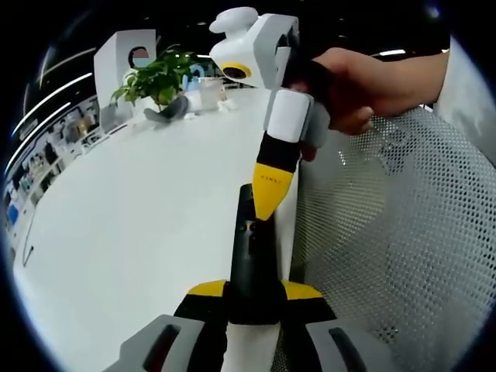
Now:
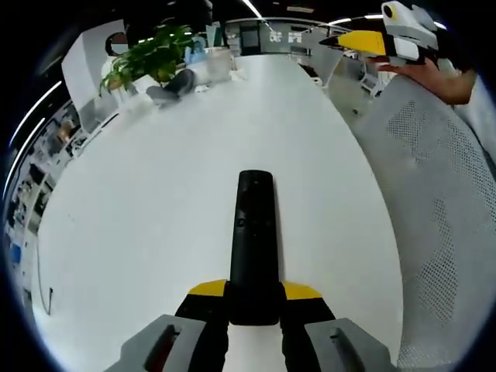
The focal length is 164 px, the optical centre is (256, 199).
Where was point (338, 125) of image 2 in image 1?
hidden
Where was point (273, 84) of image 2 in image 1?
[251, 116]
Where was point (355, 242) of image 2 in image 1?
[217, 273]
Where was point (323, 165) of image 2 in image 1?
[232, 192]
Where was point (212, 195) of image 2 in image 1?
[137, 205]
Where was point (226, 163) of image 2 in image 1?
[159, 182]
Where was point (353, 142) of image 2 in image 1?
hidden
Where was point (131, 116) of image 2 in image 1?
[134, 130]
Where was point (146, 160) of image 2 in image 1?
[120, 170]
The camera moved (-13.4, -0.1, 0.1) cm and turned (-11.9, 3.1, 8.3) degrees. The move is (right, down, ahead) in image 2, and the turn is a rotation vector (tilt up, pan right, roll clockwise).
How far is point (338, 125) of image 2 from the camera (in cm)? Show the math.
Same point in image 1: hidden, so can't triangulate
Depth by eye ~ 25.7 cm
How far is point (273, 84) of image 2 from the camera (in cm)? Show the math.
Same point in image 1: (251, 116)
Lens distortion: too large to triangulate
Depth by eye ~ 39.8 cm
